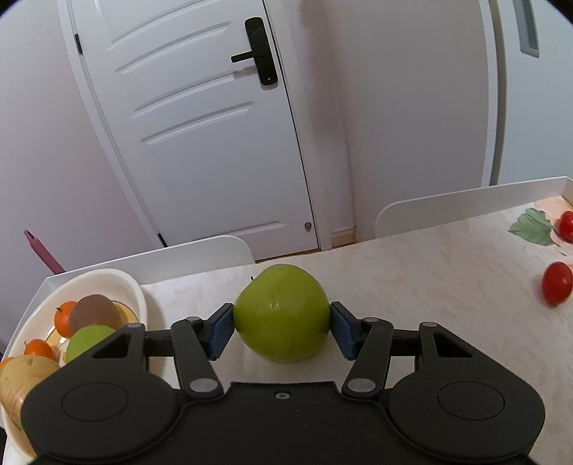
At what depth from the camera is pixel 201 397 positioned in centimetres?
5.5

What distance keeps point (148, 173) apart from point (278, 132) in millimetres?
546

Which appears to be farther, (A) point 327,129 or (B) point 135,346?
(A) point 327,129

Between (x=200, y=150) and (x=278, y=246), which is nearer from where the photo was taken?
(x=200, y=150)

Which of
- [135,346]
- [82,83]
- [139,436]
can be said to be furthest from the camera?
[82,83]

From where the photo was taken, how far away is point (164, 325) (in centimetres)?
18.4

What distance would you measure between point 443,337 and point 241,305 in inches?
3.71

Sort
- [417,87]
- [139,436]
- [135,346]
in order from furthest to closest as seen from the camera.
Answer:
[417,87] → [135,346] → [139,436]

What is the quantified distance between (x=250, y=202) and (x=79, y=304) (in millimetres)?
935

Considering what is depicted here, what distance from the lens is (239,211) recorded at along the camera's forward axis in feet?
3.60

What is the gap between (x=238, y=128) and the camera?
885mm

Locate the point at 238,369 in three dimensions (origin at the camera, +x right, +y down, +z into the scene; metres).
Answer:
(-0.026, 0.072, 0.146)

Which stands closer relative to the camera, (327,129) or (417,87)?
(417,87)

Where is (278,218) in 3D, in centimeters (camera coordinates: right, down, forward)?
(-1.6, -12.2, 112.4)

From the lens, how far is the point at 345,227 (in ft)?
3.82

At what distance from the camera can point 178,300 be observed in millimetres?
202

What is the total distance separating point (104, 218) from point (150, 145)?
33.8cm

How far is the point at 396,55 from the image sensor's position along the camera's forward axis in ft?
1.12

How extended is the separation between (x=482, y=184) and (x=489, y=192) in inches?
3.33

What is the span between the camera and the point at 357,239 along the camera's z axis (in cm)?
112.9

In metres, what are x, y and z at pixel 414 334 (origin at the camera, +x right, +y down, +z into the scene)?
(0.052, 0.034, 0.092)

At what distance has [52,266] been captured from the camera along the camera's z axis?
32.8 cm

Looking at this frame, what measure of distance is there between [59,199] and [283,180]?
828mm
